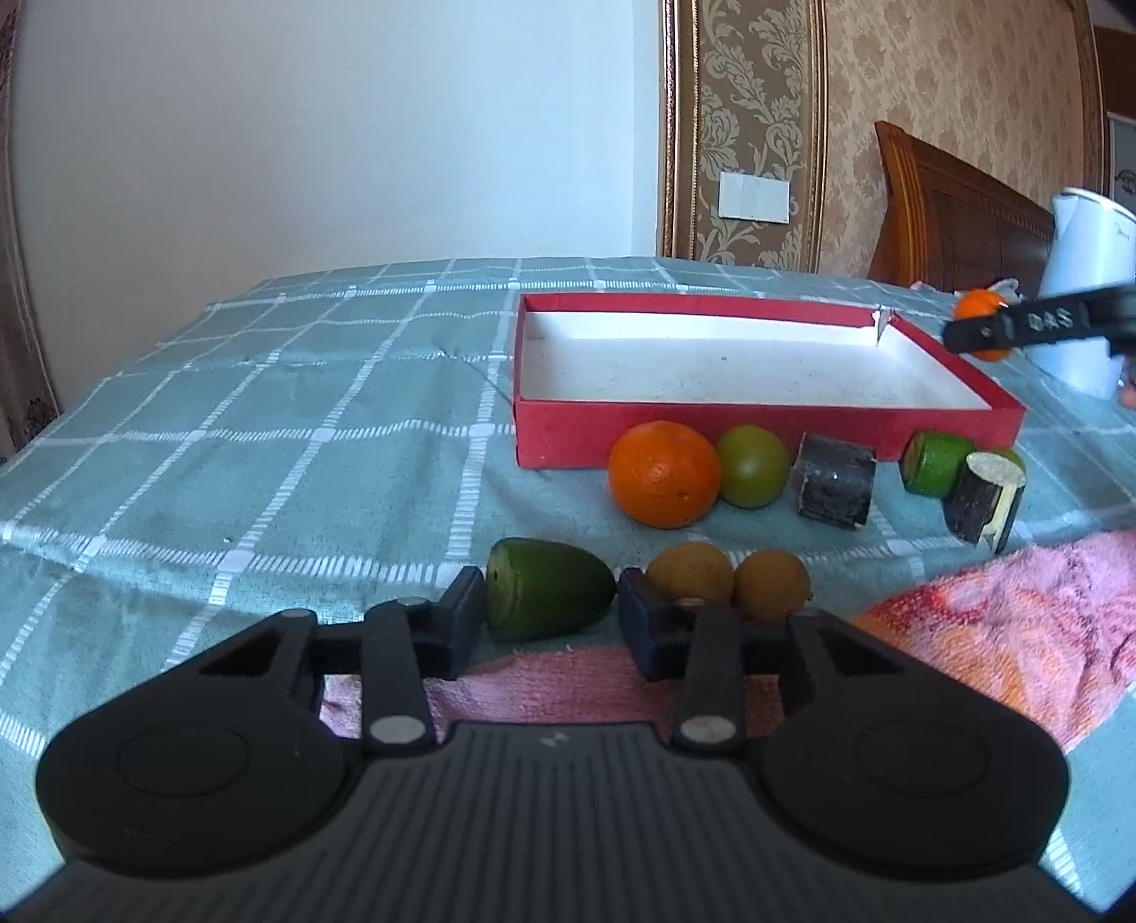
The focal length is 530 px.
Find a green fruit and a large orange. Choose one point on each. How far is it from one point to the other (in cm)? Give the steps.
Green fruit: pixel (546, 588), depth ~ 13.7 cm
Large orange: pixel (664, 472), depth ~ 18.5 cm
Difference across the image ~ 5.0 cm
Depth difference = 18.5 - 13.7 = 4.8 cm
Straight-line distance = sqrt(difference across the image**2 + depth difference**2) = sqrt(5.0**2 + 4.8**2) = 6.9 cm
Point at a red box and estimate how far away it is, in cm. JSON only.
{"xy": [601, 363], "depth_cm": 34.2}
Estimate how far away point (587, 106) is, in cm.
79.8
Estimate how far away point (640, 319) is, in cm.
38.2
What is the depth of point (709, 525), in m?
0.201
